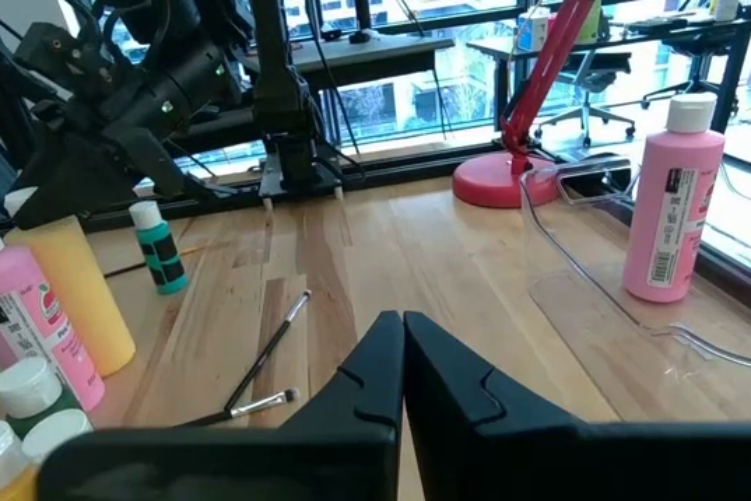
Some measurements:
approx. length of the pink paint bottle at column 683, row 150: 16.7 cm
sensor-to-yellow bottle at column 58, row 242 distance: 33.4 cm
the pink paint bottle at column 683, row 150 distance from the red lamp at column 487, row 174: 30.3 cm
